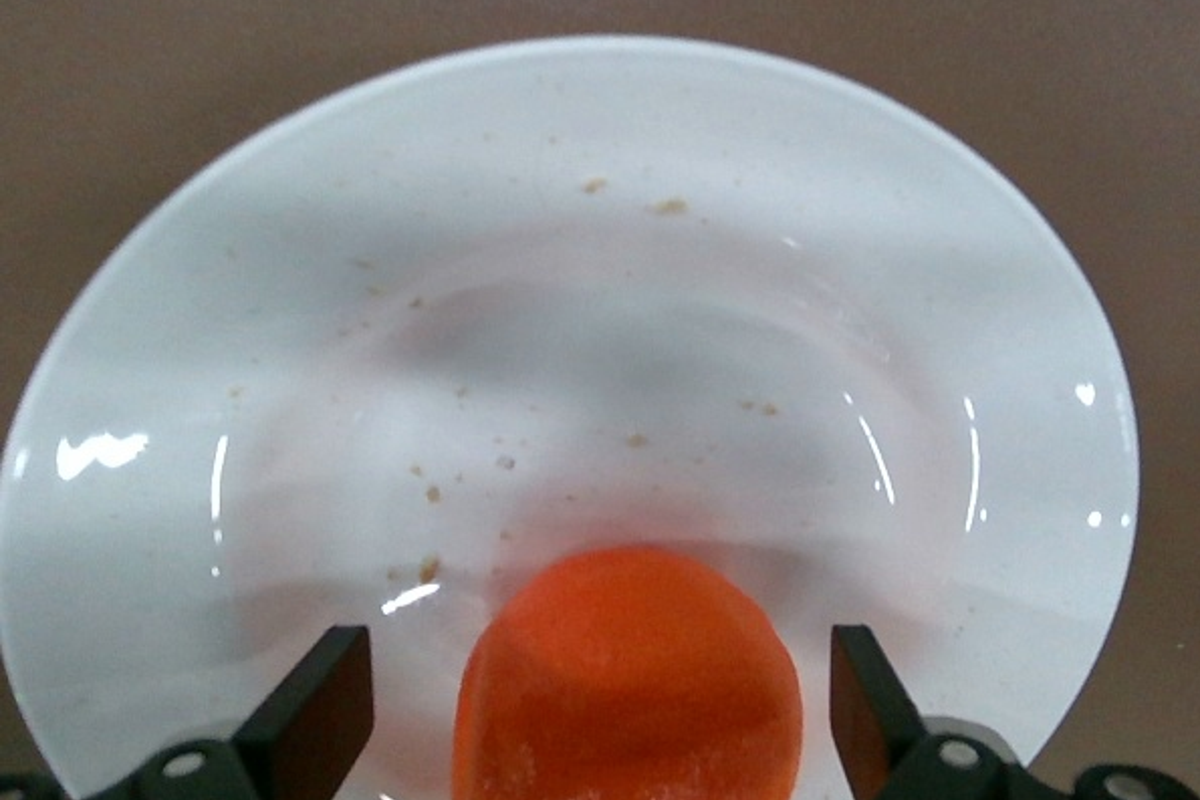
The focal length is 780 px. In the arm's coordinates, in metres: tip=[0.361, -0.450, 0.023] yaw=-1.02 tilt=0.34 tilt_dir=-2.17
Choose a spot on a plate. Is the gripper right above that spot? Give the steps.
Plate: pixel (182, 361)
Going straight down, the gripper lands at: (603, 642)
Gap right in the image ≈ -0.072 m
Gap up in the image ≈ 0.066 m
Image right, in the arm's axes = (cos(yaw), sin(yaw)) = (cos(-1.02), sin(-1.02)) = (0.523, -0.852)
Image up, in the arm's axes = (-sin(yaw), cos(yaw)) = (0.852, 0.523)
Move = gap right × image right + gap up × image up = -0.072 × (0.523, -0.852) + 0.066 × (0.852, 0.523) = (0.019, 0.096) m
Goal = tip + move = (0.361, -0.450) + (0.019, 0.096) = (0.380, -0.354) m
Distance to move = √(0.019² + 0.096²) = 0.098 m
Lined up (within 0.02 m)? 0.098 ≥ 0.02, so no
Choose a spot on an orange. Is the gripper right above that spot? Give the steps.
Orange: pixel (628, 688)
Going straight down, the gripper lands at: (603, 642)
Gap right in the image ≈ 0.003 m
Gap up in the image ≈ 0.010 m, after correcting for the viewing angle (in raw pixels, the point is below the landing spot)
Image right, in the arm's axes = (cos(yaw), sin(yaw)) = (cos(-1.02), sin(-1.02)) = (0.523, -0.852)
Image up, in the arm's axes = (-sin(yaw), cos(yaw)) = (0.852, 0.523)
Move = gap right × image right + gap up × image up = 0.003 × (0.523, -0.852) + 0.010 × (0.852, 0.523) = (0.010, 0.003) m
Goal = tip + move = (0.361, -0.450) + (0.010, 0.003) = (0.371, -0.447) m
Distance to move = √(0.010² + 0.003²) = 0.010 m
Lined up (within 0.02 m)? 0.010 < 0.02, so yes
